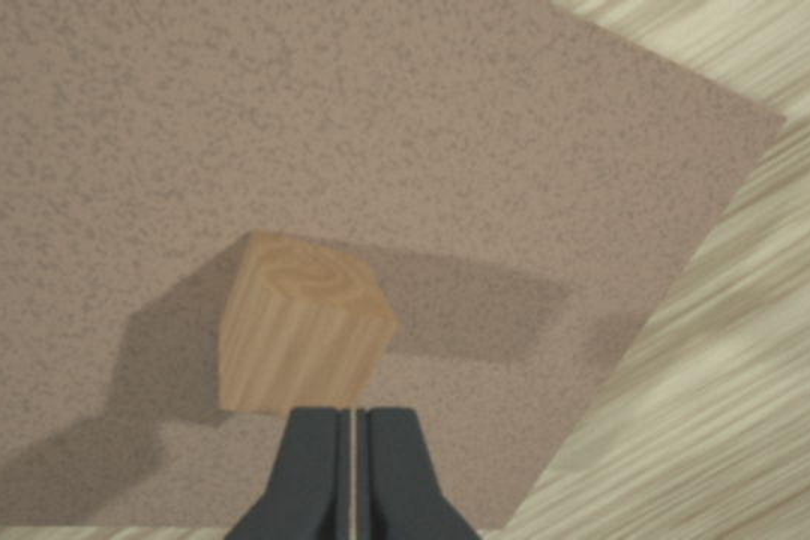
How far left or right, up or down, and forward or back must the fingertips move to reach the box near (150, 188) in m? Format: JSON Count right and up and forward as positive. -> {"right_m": -0.043, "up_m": 0.035, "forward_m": 0.036}
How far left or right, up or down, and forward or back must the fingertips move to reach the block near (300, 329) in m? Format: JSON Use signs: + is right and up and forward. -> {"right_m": -0.010, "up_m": 0.014, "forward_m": 0.015}
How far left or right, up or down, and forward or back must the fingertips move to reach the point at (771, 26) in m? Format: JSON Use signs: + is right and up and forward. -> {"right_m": 0.130, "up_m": 0.064, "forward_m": 0.111}
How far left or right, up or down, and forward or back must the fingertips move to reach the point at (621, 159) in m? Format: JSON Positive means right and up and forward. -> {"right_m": 0.069, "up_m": 0.034, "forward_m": 0.064}
